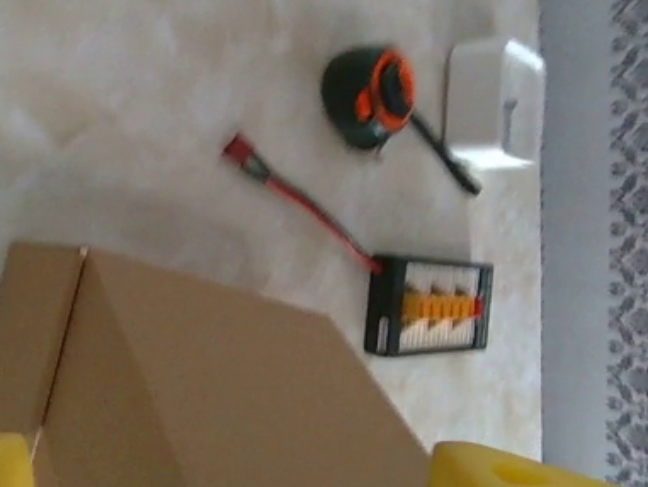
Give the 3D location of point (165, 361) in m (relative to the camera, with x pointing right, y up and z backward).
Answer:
(-0.049, -0.037, -0.204)

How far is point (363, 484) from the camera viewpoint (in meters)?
0.224

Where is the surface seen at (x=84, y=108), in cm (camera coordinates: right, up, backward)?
(-10.2, 5.8, -27.3)

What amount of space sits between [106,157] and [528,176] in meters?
0.452

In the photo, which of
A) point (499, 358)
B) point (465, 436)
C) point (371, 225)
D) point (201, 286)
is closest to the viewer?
point (201, 286)

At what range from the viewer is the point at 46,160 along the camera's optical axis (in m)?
0.261

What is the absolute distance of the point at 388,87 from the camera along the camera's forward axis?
0.389 metres

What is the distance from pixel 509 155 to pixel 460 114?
4.7cm

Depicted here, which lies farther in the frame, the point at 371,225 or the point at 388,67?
the point at 371,225

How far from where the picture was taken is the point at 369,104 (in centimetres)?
38.1

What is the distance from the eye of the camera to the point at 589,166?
0.712m

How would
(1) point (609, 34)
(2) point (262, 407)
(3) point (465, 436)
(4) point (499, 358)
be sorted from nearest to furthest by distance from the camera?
(2) point (262, 407) → (3) point (465, 436) → (4) point (499, 358) → (1) point (609, 34)

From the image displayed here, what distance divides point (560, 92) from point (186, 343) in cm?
60.0

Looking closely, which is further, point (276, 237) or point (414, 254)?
point (414, 254)

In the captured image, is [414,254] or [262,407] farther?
[414,254]

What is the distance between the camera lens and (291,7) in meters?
0.373

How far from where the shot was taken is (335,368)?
0.285 meters

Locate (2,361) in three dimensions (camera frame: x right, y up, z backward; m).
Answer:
(-0.118, -0.044, -0.233)

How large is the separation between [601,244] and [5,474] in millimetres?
710

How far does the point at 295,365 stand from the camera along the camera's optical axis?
0.859 ft

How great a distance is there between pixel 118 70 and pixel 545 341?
23.97 inches

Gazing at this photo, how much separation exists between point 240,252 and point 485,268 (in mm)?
251

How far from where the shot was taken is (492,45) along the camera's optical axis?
1.626ft
